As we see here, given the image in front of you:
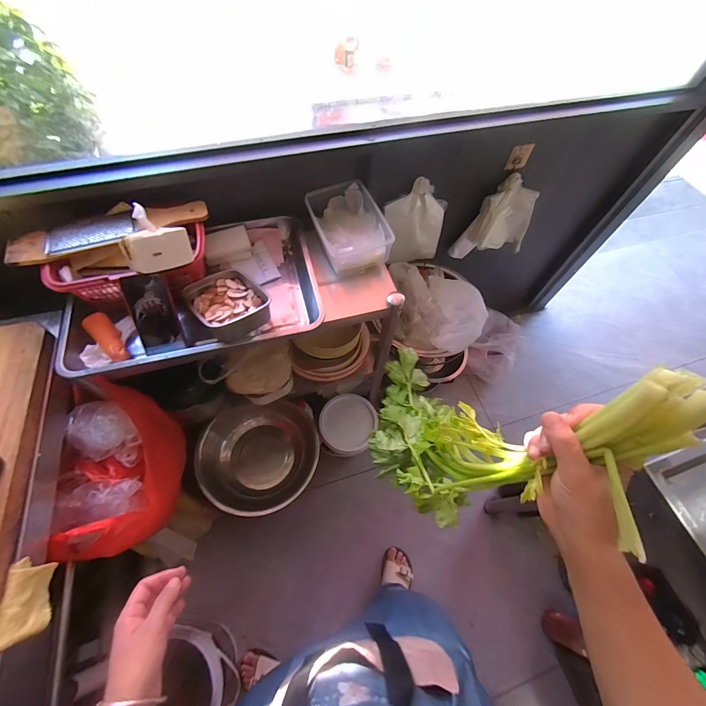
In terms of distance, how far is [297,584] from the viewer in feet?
3.774

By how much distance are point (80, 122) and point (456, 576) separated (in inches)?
84.24

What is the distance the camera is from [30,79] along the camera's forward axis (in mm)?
1033

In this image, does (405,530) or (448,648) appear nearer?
(448,648)

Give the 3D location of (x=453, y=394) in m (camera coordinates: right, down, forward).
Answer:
(0.436, 0.180, 1.419)

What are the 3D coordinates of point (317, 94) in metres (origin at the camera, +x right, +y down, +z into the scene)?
(-0.227, -1.660, 2.093)

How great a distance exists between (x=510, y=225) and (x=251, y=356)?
0.871 meters

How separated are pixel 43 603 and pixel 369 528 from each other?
0.940 metres

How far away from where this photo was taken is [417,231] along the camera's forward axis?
0.932 m

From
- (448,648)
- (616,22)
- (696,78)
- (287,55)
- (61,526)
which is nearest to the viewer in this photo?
(448,648)

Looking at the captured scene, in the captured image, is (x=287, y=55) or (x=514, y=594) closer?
(x=514, y=594)

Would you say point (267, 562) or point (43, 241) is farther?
point (267, 562)

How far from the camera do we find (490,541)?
3.649 feet

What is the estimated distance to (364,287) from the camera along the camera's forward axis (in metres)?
0.796

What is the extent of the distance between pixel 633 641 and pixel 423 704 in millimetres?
230

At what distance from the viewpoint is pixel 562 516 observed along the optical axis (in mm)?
271

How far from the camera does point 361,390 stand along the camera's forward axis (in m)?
1.240

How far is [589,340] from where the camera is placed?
5.510 ft

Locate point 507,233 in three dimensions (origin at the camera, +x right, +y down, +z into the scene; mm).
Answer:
(485, -376, 1025)

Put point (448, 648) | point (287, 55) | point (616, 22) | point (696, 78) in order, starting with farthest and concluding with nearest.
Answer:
point (287, 55), point (616, 22), point (696, 78), point (448, 648)

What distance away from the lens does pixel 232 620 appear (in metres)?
1.059

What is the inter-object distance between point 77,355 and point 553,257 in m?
1.610

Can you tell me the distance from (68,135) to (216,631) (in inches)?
70.42
